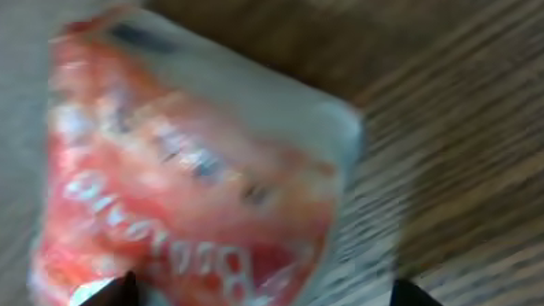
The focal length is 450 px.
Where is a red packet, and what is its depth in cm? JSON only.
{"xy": [200, 192], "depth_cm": 7.4}
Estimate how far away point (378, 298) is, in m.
0.10
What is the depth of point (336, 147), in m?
0.08
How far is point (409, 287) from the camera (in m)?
0.09
